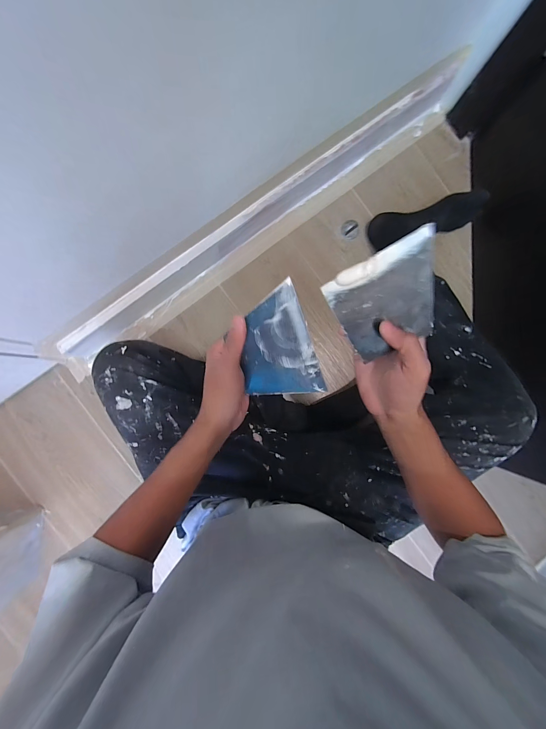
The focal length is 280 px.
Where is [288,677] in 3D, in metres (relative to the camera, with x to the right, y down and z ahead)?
(0.010, 0.206, 0.187)

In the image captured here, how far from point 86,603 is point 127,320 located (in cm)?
50.7

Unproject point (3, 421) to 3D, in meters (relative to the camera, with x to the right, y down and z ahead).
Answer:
(-0.568, 0.120, 0.601)

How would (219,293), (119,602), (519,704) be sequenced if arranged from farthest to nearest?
(219,293) > (119,602) > (519,704)

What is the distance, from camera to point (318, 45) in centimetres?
48.9

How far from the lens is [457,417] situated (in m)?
0.481

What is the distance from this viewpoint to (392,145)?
68.5cm

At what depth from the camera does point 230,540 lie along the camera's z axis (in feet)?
1.170

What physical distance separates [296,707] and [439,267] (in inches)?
32.00

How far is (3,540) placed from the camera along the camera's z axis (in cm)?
49.1

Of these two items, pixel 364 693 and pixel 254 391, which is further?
pixel 254 391

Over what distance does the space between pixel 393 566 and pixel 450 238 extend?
0.714 metres

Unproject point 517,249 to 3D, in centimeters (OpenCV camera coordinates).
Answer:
(54.1, -25.3, 63.0)

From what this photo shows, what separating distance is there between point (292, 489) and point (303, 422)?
0.135 m

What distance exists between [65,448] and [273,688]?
2.074 ft

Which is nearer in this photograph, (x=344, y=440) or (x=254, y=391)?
(x=254, y=391)

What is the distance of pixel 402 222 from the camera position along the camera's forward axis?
2.158 ft

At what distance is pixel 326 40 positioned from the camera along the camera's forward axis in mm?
483

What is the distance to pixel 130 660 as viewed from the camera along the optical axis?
19.9 centimetres

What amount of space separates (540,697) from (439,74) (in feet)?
3.007

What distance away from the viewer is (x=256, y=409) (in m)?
0.577

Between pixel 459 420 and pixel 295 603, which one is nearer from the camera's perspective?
pixel 295 603

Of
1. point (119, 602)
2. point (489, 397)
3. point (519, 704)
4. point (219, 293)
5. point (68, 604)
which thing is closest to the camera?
point (519, 704)
